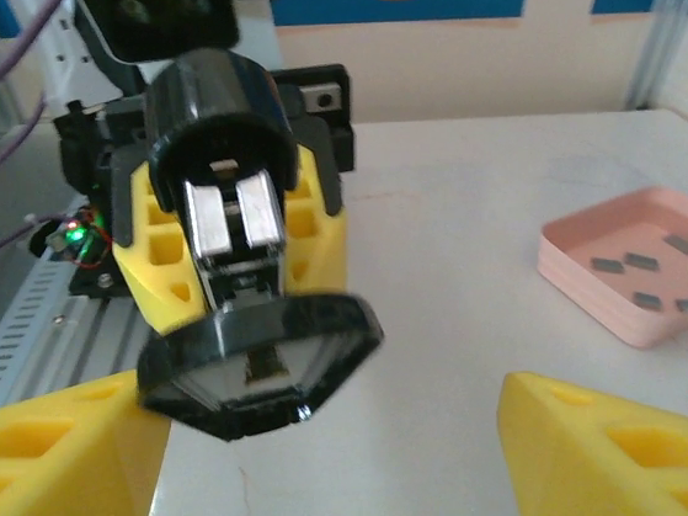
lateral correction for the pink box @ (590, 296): right
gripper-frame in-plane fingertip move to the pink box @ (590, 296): right 0.214 meters, down 0.164 meters
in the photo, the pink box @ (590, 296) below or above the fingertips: above
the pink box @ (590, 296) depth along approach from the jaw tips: 0.263 meters
